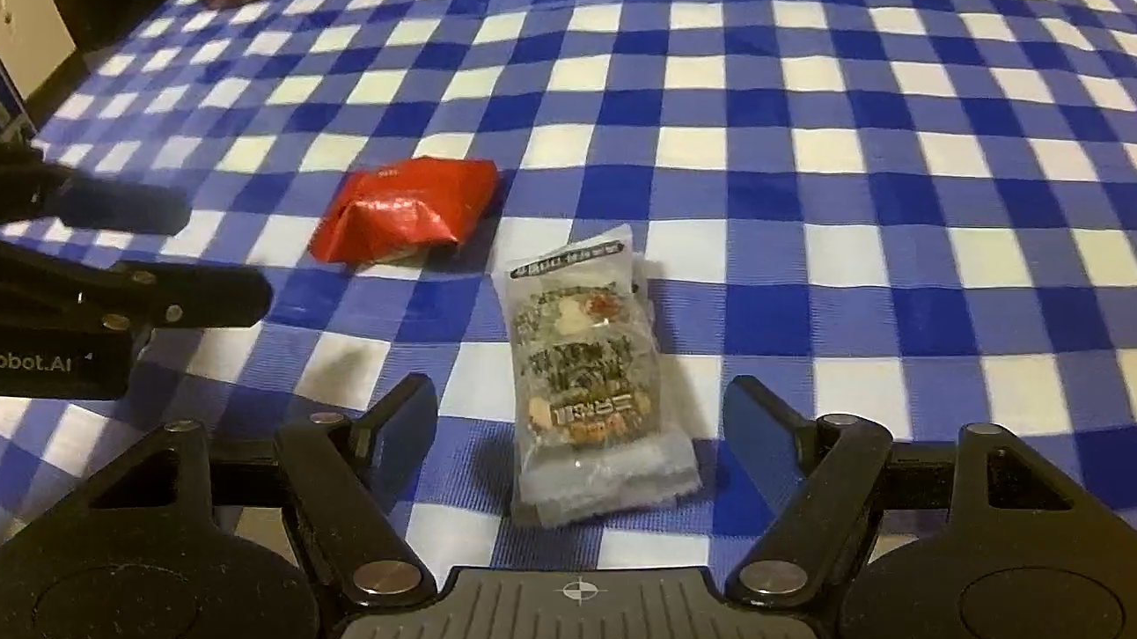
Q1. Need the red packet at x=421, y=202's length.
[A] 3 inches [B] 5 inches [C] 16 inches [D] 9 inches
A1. A

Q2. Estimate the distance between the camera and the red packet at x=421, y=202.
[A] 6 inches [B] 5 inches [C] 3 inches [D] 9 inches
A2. D

